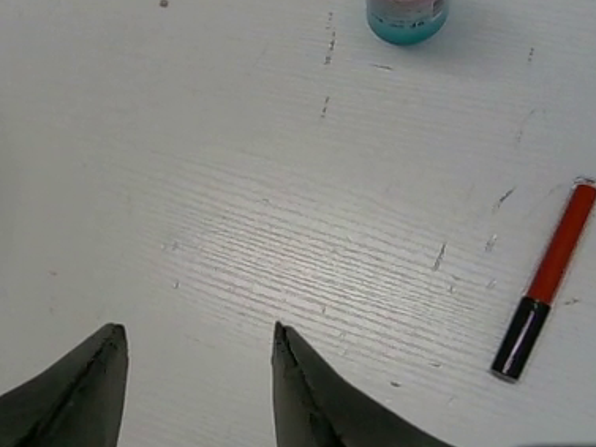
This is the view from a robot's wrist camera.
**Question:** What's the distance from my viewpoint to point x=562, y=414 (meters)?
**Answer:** 0.297

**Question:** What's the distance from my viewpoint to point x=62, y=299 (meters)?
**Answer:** 0.346

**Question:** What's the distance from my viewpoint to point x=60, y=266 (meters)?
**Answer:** 0.351

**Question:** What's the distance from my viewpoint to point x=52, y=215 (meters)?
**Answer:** 0.361

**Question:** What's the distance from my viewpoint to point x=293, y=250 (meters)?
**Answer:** 0.336

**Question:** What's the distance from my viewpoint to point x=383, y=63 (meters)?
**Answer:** 0.359

